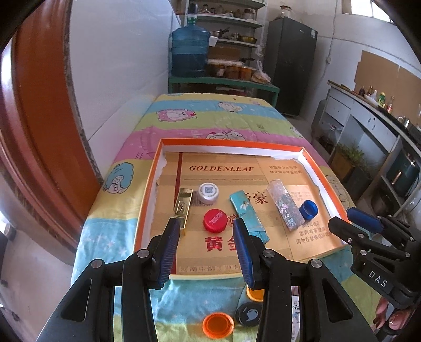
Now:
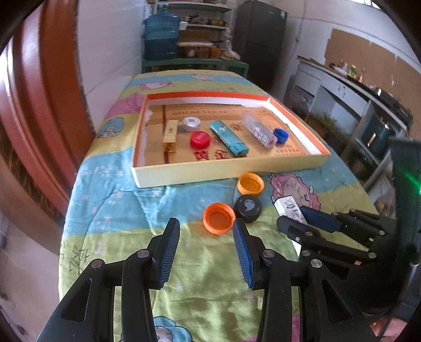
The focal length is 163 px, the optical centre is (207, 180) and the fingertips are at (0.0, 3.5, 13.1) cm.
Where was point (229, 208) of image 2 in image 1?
[230, 318]
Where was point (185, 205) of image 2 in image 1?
[187, 306]
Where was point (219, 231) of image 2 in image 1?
[216, 336]
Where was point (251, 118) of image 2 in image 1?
[280, 185]
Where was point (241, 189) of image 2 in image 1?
[248, 294]
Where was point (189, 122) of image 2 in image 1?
[205, 192]
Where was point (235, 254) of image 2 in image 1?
out of view
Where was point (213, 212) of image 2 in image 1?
[213, 318]
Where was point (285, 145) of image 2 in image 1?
[312, 222]
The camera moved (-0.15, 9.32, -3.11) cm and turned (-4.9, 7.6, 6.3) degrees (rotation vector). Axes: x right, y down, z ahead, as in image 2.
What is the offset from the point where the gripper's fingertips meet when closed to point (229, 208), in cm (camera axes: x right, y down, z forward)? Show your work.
Same point in image 1: (230, 318)
Lens distortion: too large to triangulate
Depth by eye ≈ 15.8 cm
Right of the camera = (x - centre x) · depth / focal length = (229 - 207) · 15.8 / 163 = 2.1 cm
Down from the camera = (y - centre y) · depth / focal length = (208 - 180) · 15.8 / 163 = 2.7 cm
From the fingertips = (right, down, depth) - fingertips = (2.1, 2.7, 15.8) - (0.0, 3.5, 13.1) = (2.1, -0.8, 2.7) cm
Would the fingertips close on that exact spot? no
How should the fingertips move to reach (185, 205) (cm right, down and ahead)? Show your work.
Same point in image 1: (187, 306)
Lens distortion: too large to triangulate
Depth by eye ≈ 16.7 cm
Right of the camera = (x - centre x) · depth / focal length = (185 - 207) · 16.7 / 163 = -2.3 cm
Down from the camera = (y - centre y) · depth / focal length = (205 - 180) · 16.7 / 163 = 2.6 cm
From the fingertips = (right, down, depth) - fingertips = (-2.3, 2.6, 16.7) - (0.0, 3.5, 13.1) = (-2.3, -0.9, 3.6) cm
Would the fingertips close on that exact spot? no
